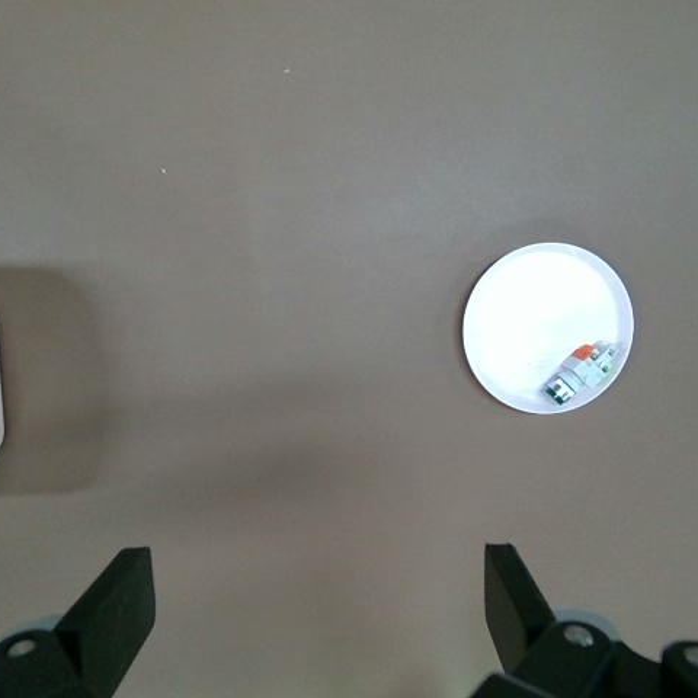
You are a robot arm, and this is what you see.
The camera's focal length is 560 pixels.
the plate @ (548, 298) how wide 186 millimeters
